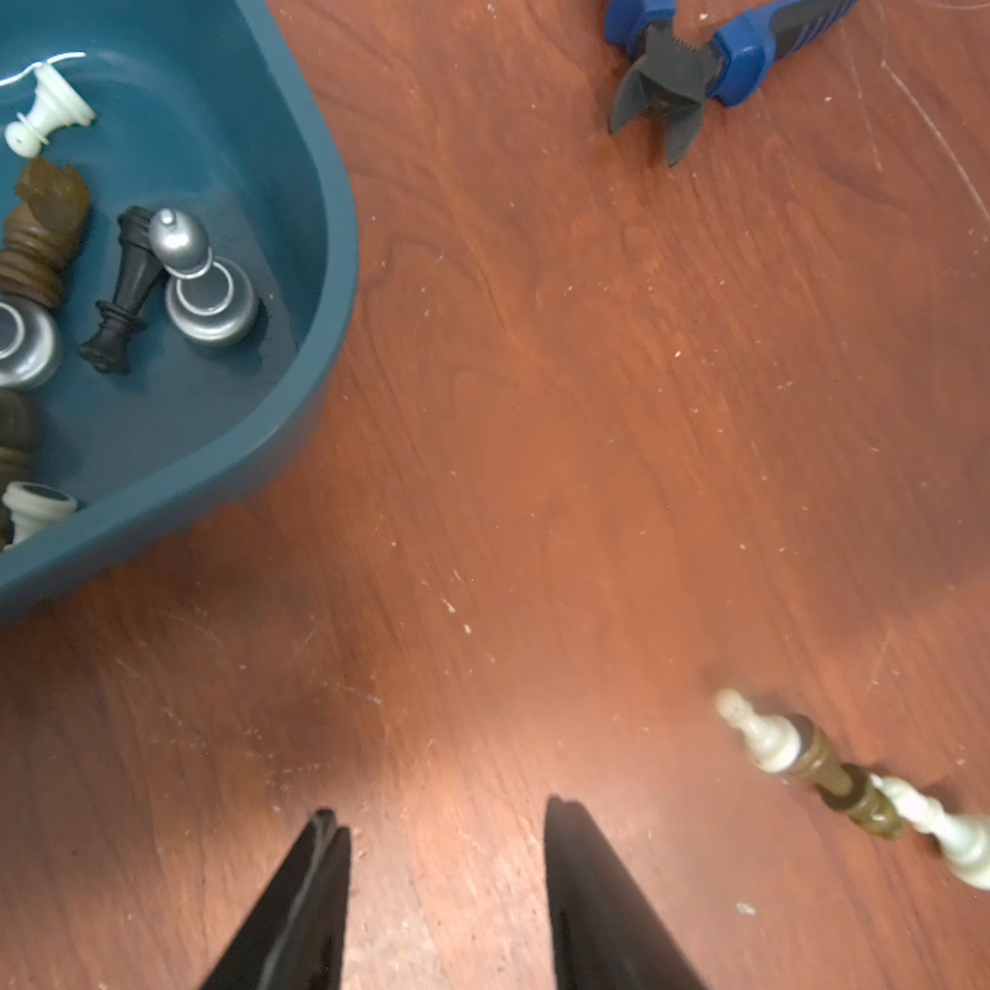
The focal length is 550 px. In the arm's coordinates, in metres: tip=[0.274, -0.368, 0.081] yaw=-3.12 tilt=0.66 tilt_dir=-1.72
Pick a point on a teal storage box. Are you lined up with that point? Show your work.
Teal storage box: at (332, 257)
Spot straight below the gripper: (425, 729)
Error right in the image ~ -0.025 m
Error up in the image ~ 0.097 m
Image right, in the arm's axes = (cos(yaw), sin(yaw)) = (cos(-3.12), sin(-3.12)) = (-1.000, -0.022)
Image up, in the arm's axes = (-sin(yaw), cos(yaw)) = (0.022, -1.000)
Move = error right * image right + error up * image up = -0.025 * (-1.000, -0.022) + 0.097 * (0.022, -1.000) = (0.027, -0.096) m
Target = tip + move = (0.274, -0.368) + (0.027, -0.096) = (0.301, -0.464) m
Length of the move = sqrt(0.027**2 + (-0.096)**2) = 0.100 m
Lined up (within 0.02 m)? 0.100 >= 0.02, so no
